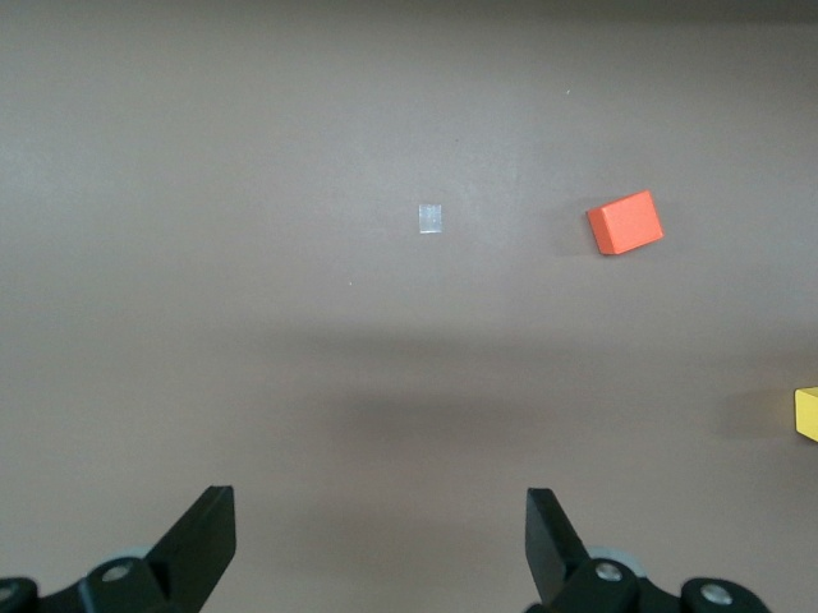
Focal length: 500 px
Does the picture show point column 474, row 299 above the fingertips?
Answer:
yes
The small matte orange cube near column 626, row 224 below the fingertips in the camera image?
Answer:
no
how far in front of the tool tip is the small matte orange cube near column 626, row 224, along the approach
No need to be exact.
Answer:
13 inches
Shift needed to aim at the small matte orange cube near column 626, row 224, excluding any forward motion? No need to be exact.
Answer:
9 inches to the right / 5 inches up
